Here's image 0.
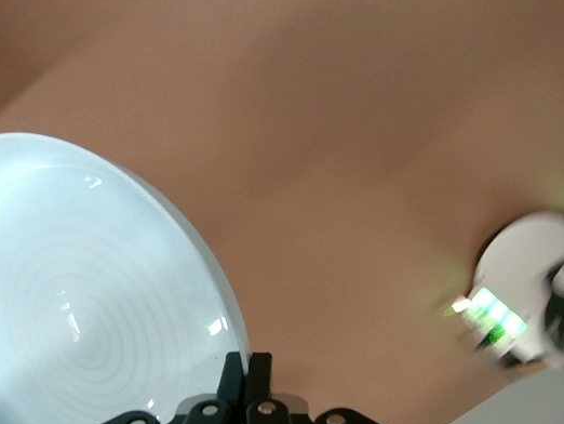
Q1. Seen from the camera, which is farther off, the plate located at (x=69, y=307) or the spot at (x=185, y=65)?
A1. spot at (x=185, y=65)

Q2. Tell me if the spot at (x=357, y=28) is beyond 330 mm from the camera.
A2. Yes.

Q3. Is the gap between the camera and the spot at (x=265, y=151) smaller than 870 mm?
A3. Yes.

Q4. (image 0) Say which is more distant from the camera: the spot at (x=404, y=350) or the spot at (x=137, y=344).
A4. spot at (x=404, y=350)

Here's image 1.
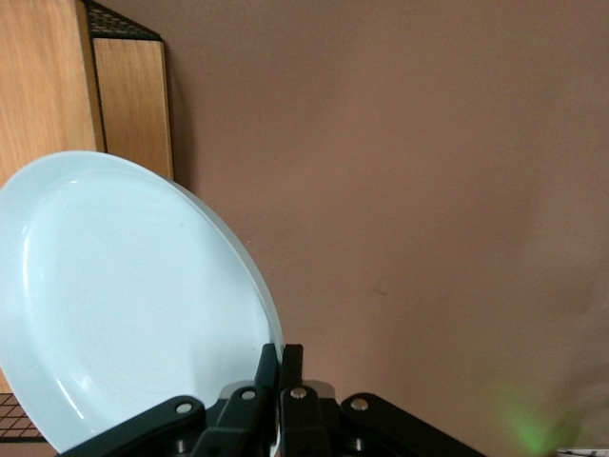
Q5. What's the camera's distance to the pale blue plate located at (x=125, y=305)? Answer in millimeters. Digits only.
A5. 173

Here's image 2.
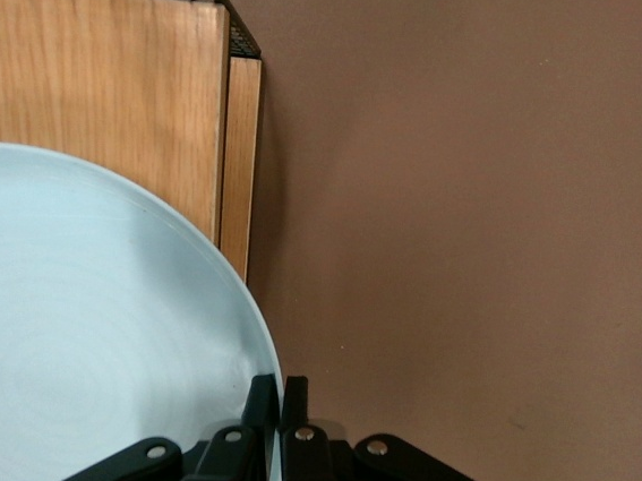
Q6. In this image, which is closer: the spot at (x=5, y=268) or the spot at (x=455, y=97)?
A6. spot at (x=5, y=268)

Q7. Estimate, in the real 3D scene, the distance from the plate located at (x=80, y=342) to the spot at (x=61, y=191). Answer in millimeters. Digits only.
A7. 56

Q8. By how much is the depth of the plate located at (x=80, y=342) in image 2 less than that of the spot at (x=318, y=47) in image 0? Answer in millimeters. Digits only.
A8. 270

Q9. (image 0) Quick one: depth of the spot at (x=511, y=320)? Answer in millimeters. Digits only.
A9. 489

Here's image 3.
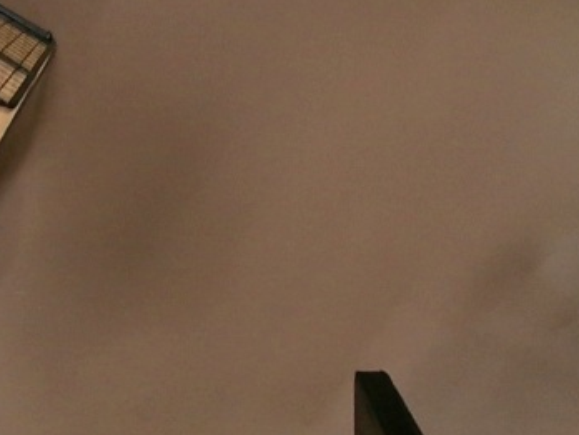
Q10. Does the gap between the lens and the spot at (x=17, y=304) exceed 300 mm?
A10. Yes.

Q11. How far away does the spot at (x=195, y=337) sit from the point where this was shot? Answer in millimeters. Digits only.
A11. 631

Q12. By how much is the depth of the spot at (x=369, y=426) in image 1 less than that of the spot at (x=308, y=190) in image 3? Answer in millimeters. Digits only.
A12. 498

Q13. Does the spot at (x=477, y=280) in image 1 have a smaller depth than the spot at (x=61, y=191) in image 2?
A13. No.

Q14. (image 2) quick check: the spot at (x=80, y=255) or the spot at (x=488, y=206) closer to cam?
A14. spot at (x=80, y=255)

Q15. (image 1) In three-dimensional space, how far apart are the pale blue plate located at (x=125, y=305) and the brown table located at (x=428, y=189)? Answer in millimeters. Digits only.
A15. 348

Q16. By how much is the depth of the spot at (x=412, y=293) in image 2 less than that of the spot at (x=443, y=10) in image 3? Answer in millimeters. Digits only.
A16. 214

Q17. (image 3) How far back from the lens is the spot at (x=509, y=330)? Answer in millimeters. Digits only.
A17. 721

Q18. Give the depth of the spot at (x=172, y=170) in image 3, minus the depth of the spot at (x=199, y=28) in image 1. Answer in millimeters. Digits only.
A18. 196

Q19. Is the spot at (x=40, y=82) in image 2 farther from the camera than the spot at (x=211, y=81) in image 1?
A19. No.

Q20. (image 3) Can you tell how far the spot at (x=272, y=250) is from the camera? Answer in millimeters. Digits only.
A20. 613

